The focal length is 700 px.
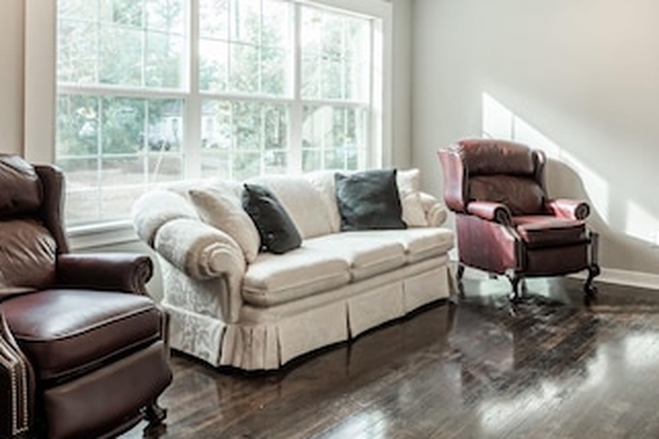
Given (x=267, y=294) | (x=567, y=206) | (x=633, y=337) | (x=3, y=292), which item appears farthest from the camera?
(x=567, y=206)

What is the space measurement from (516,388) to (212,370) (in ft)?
4.66

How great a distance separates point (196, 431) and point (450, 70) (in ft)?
13.7

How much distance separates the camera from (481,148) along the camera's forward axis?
17.1ft

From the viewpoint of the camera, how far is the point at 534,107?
558cm

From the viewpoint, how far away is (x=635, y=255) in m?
5.23

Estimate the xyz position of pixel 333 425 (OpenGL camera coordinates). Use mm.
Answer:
(16, -793, -2834)

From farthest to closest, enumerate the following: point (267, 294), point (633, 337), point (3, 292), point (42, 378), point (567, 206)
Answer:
point (567, 206), point (633, 337), point (267, 294), point (3, 292), point (42, 378)

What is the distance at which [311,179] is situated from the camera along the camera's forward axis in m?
4.62

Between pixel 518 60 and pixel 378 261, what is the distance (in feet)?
8.34

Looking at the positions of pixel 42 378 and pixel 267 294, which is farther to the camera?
pixel 267 294

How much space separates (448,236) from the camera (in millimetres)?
4657

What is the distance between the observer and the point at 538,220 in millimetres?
4915

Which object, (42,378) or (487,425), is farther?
(487,425)

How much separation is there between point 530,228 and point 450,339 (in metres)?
1.14

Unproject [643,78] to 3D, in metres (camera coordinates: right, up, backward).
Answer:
(2.31, 1.04, -5.05)

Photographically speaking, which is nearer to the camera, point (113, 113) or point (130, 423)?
point (130, 423)

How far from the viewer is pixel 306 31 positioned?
17.1ft

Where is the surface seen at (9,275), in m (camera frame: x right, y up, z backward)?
(-1.26, -0.21, -2.80)

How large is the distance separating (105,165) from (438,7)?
3486 mm

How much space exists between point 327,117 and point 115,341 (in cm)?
332

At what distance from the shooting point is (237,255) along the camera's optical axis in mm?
3378

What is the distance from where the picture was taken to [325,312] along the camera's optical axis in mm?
3731
